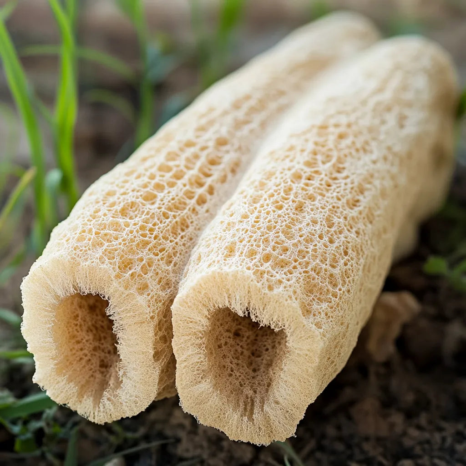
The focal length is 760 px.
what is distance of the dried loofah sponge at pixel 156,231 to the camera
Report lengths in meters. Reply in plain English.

The dried loofah sponge at pixel 156,231 has a depth from the camera of 0.321 meters.

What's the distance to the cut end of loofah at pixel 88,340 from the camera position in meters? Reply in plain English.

Measured from the camera, the cut end of loofah at pixel 88,340 is 0.329 meters away.

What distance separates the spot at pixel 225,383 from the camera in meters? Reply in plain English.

Measured from the camera, the spot at pixel 225,383 is 0.313 meters away.

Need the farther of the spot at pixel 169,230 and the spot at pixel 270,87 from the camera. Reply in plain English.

Depth comparison of the spot at pixel 169,230 and the spot at pixel 270,87: the farther is the spot at pixel 270,87.

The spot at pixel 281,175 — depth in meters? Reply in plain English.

The spot at pixel 281,175 sits 0.331 meters from the camera.

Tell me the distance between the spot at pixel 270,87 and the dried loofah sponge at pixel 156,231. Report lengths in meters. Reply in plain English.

The dried loofah sponge at pixel 156,231 lies at a distance from the spot at pixel 270,87 of about 0.137 meters.

